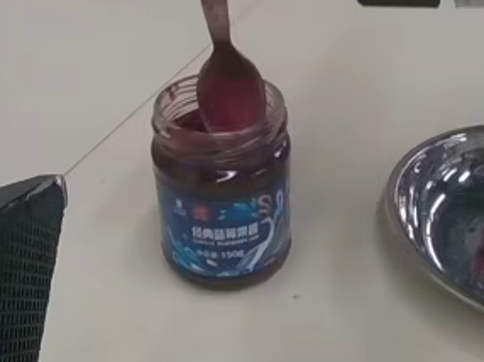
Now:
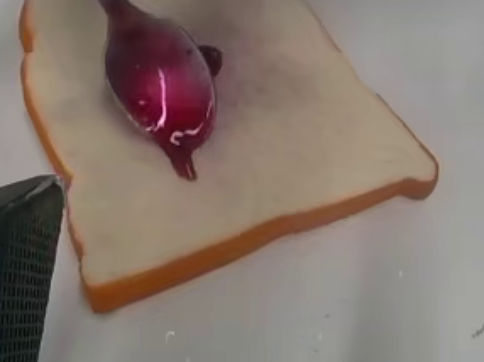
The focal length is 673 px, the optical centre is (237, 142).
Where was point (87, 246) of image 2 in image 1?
out of view
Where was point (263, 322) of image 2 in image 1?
out of view
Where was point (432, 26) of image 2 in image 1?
out of view
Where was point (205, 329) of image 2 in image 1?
out of view
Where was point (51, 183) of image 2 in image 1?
on the gripper
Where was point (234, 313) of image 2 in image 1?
out of view
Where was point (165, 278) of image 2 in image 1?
out of view
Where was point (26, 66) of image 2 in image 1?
out of view
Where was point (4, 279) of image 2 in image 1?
on the gripper
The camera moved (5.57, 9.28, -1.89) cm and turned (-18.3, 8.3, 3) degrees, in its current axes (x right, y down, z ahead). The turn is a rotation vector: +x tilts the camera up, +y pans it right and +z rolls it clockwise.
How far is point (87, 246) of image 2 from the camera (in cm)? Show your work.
Same point in image 1: out of view, so can't triangulate
Depth ≈ 17.9 cm
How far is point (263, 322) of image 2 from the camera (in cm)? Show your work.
Same point in image 1: out of view, so can't triangulate
Depth ≈ 17.7 cm
